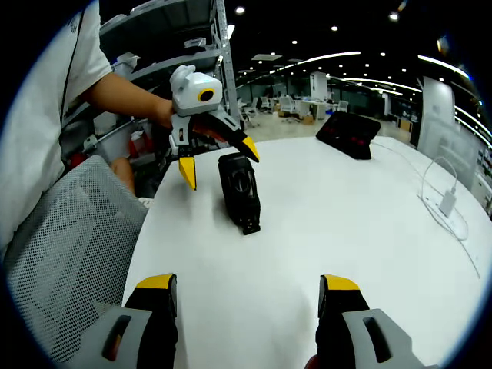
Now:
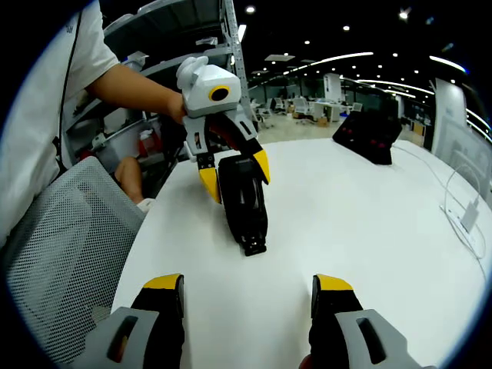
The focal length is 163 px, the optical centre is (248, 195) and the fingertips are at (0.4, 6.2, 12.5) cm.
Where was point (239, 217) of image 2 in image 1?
[237, 203]
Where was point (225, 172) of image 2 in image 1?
[224, 167]
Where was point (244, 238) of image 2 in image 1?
[241, 220]
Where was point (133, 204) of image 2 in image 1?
[136, 200]
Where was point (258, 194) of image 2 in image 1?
[252, 184]
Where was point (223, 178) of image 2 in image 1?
[223, 172]
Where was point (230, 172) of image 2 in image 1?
[229, 167]
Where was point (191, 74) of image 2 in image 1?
[182, 79]
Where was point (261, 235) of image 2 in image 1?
[256, 217]
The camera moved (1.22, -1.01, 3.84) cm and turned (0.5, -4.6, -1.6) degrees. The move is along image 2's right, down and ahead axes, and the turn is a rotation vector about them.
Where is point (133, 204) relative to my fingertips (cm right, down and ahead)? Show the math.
In image 1: (136, 200)
Lens distortion: too large to triangulate
Depth by eye ≈ 25.6 cm
Right of the camera ≈ -22.1 cm
Down from the camera ≈ 1.7 cm
From the fingertips = (right, down, depth) - fingertips = (-22.1, 1.7, 25.6) - (0.4, 6.2, 12.5) = (-22.5, -4.5, 13.1) cm
Would the fingertips close on that exact spot? no
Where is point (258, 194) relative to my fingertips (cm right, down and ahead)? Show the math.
In image 1: (252, 184)
Lens distortion: small
Corrected for the turn = (252, 184) rotated by (-0.5, 4.6, 1.6) degrees = (265, 186)
Disparity in y = 186 - 194 = -8 px, too small to triangulate
Depth by eye ≈ 16.9 cm
Right of the camera = (x - centre x) × depth / focal length = (258 - 248) × 16.9 / 163 = 1.0 cm
Down from the camera = (y - centre y) × depth / focal length = (194 - 195) × 16.9 / 163 = -0.1 cm
From the fingertips = (right, down, depth) - fingertips = (1.0, -0.1, 16.9) - (0.4, 6.2, 12.5) = (0.6, -6.3, 4.4) cm
Would the fingertips close on that exact spot? no
